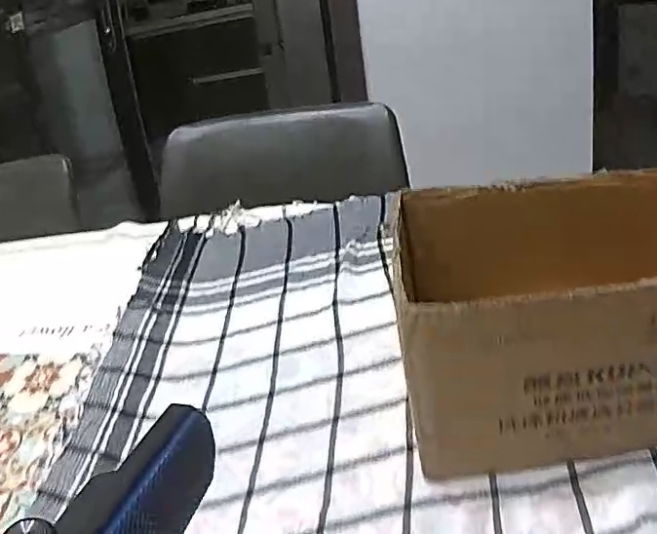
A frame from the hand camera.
Prompt: Let me know the depth of the point at 421,288.
Response: ~47.5 centimetres

Prompt: quick check: the point at 485,413 or the point at 544,104 closer to cam?
Response: the point at 485,413

Prompt: depth check: the point at 334,454 beyond the point at 147,345?
Response: no

Prompt: Give the depth of the point at 630,181 relative to the camera.
Response: ~40.7 centimetres

